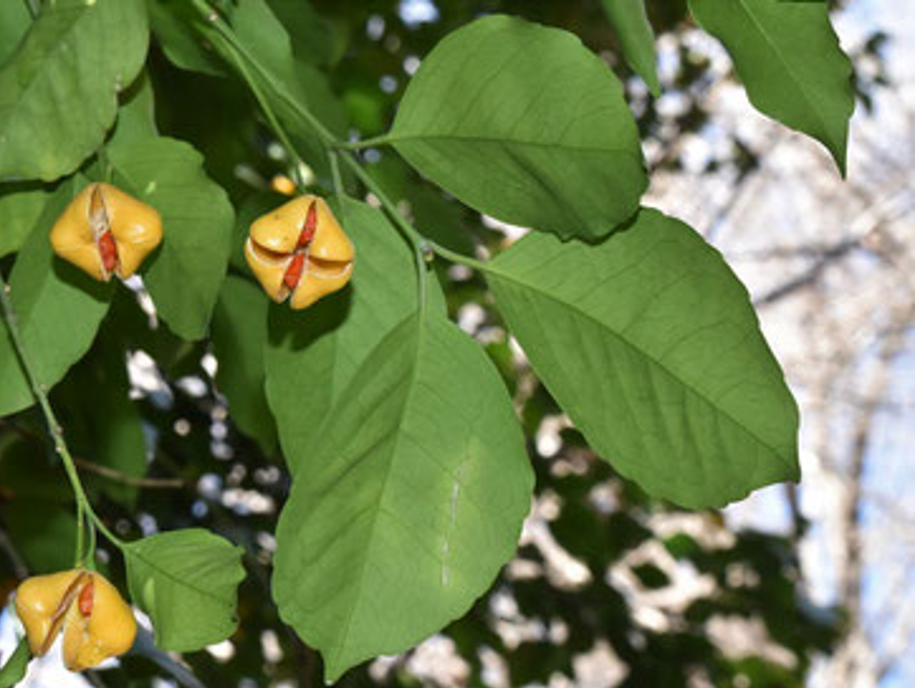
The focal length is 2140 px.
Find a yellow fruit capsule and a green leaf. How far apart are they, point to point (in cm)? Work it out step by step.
Yellow fruit capsule: pixel (74, 618), depth ≈ 32.9 cm
Green leaf: pixel (403, 499), depth ≈ 31.5 cm
Difference across the image ≈ 5.3 cm
Depth difference = 32.9 - 31.5 = 1.4 cm
Distance = sqrt(difference across the image^2 + depth difference^2) = sqrt(5.3^2 + 1.4^2) = 5.5 cm
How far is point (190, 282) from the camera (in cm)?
36.2
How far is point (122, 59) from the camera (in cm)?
33.8
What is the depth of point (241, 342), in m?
0.427
